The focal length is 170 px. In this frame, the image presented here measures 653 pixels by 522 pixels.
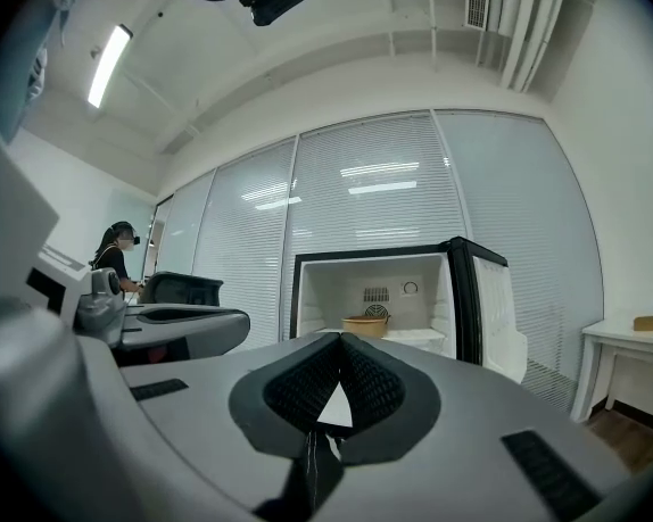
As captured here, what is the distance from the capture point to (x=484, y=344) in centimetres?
26.4

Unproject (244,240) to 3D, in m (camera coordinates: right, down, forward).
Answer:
(-0.652, -0.156, 1.293)

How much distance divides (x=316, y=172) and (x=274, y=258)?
0.686m

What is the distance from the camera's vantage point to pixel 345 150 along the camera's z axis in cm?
110.2

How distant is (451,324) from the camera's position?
317mm

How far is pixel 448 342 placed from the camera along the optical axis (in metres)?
0.326

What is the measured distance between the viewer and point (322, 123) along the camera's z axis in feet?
4.006

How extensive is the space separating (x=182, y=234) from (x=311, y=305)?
2.108 metres

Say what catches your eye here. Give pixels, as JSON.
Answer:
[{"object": "person", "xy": [117, 256]}]

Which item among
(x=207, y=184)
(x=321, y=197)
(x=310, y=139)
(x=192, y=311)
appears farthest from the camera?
(x=207, y=184)

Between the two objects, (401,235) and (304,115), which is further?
(304,115)

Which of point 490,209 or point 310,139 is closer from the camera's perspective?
point 490,209

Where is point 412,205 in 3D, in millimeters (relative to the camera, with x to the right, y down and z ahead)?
(484, -313, 872)

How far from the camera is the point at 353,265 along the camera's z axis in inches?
18.28

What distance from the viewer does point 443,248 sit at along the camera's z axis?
14.09 inches

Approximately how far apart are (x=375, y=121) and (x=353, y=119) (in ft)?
0.600

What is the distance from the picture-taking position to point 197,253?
5.002 feet

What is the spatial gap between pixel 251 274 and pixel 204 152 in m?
2.206
